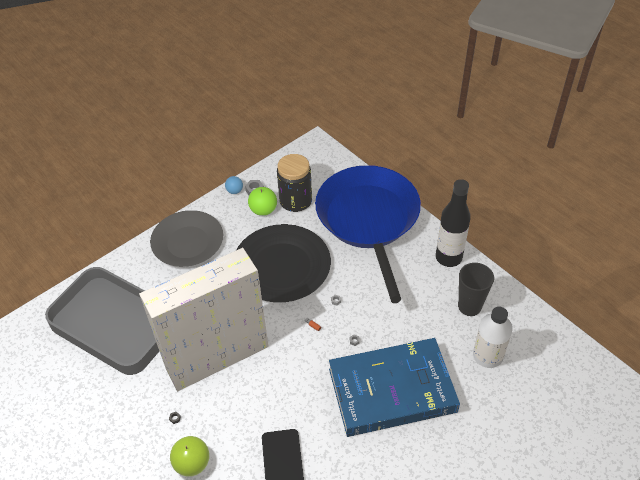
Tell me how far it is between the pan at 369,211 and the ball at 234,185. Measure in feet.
approx 1.1 feet
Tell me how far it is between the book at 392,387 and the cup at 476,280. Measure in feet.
approx 1.0 feet
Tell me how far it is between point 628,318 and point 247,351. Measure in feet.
approx 5.0 feet
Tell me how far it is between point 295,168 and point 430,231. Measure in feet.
approx 1.1 feet
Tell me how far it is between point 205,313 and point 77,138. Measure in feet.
approx 6.5 feet
